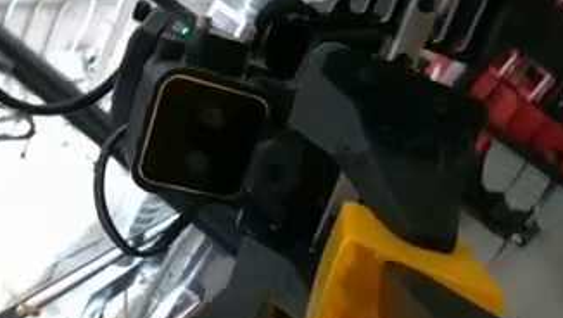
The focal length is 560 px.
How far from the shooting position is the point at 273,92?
21.9 centimetres

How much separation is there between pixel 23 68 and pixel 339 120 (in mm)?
619

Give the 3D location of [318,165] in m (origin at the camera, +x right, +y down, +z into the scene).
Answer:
(0.014, 0.002, 0.206)

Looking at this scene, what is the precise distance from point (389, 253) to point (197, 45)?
0.431ft

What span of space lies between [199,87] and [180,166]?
0.103ft

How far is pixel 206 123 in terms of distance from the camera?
213mm

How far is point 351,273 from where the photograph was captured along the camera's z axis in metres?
0.118

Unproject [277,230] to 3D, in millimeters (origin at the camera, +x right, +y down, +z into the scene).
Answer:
(-2, 27, 208)

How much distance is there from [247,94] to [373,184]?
85mm

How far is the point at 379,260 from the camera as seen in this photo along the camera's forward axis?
0.384 ft

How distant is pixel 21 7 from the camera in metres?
2.689

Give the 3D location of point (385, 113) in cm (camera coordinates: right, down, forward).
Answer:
(3.2, -1.4, 17.2)

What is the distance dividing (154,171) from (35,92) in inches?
21.57

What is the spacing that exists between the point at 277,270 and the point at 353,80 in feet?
0.231

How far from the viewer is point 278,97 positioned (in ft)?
0.723

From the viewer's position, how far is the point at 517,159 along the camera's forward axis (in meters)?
2.491

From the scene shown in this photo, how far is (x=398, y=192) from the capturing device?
0.139 m

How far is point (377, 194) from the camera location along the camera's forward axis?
142mm
